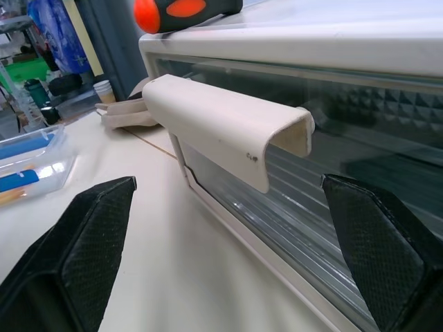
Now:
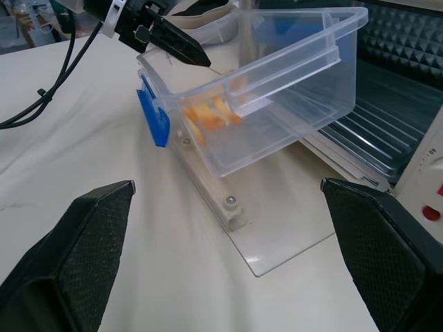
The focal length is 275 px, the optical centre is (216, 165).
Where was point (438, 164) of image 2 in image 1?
out of view
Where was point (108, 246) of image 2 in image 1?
on the gripper
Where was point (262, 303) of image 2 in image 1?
out of view
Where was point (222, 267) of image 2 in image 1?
out of view
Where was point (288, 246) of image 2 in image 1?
out of view
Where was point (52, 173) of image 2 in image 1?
out of view
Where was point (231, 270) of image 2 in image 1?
out of view
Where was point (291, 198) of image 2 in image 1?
out of view
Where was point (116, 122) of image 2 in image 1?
hidden
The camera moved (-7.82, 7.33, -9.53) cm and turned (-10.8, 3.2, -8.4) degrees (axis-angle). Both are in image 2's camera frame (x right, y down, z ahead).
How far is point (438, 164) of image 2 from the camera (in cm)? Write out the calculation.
In image 1: out of view, so can't triangulate
Depth by eye ≈ 19.1 cm
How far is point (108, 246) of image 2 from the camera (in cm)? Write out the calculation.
In image 1: it moves with the camera, so can't triangulate
Depth by eye ≈ 7.8 cm
